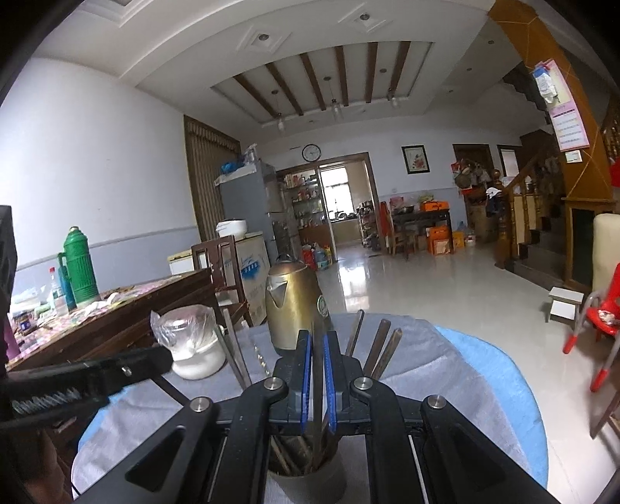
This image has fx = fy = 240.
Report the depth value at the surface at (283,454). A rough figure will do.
0.18 m

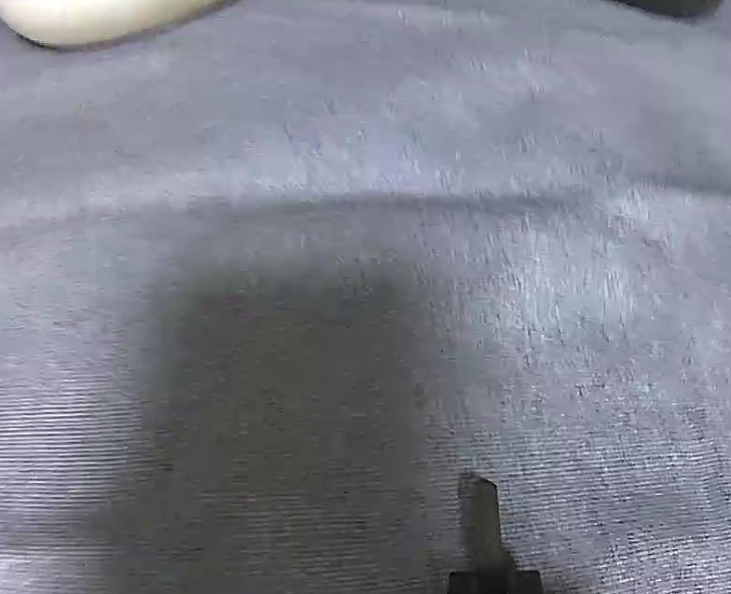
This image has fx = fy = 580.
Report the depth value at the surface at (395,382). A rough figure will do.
0.14 m

